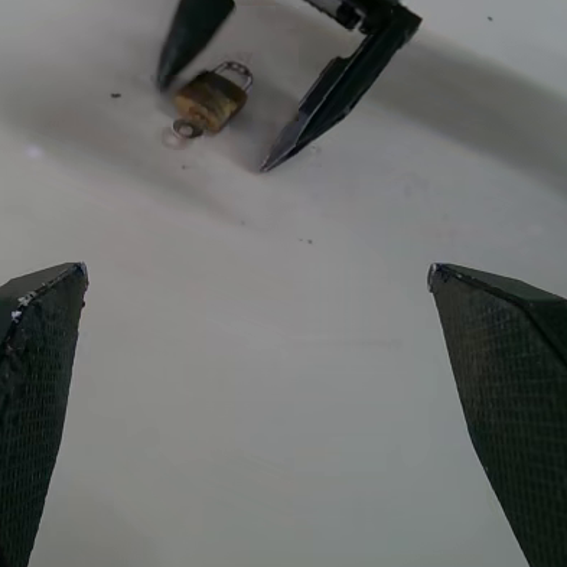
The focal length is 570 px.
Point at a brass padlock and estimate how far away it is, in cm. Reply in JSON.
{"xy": [208, 103], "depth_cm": 23.5}
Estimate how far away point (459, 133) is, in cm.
26.6
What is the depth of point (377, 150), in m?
0.247
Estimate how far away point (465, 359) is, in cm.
8.9
